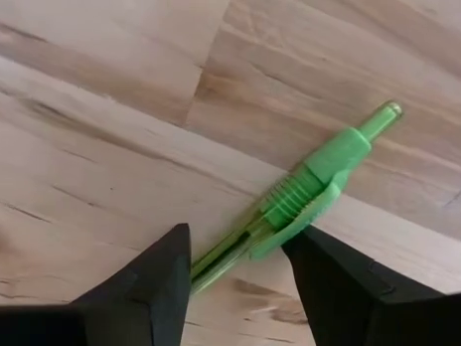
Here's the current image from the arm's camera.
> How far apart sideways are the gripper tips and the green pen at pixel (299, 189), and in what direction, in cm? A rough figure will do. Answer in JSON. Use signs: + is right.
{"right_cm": 1}
